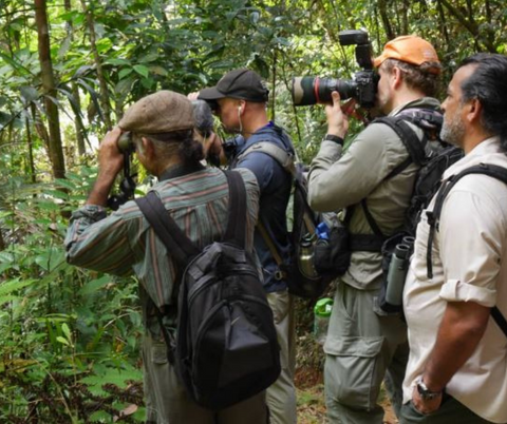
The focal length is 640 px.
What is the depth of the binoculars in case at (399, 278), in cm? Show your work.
Edges: (402, 243), (392, 306)
True size ≈ 24.5 cm
Size in pixels = sqrt((402 - 392)^2 + (306 - 243)^2) = 64 px
Distance from the camera = focal length * true size / size in pixels = 640 * 24.5 / 64 = 245.0 cm
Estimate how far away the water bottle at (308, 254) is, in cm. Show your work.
Edges: (306, 234), (310, 279)
True size ≈ 22.4 cm
Size in pixels = sqrt((310 - 306)^2 + (279 - 234)^2) = 45 px
Distance from the camera = focal length * true size / size in pixels = 640 * 22.4 / 45 = 318.6 cm
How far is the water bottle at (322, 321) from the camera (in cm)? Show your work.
Edges: (325, 297), (318, 343)
True size ≈ 25.2 cm
Size in pixels = sqrt((325 - 318)^2 + (343 - 297)^2) = 47 px
Distance from the camera = focal length * true size / size in pixels = 640 * 25.2 / 47 = 343.1 cm
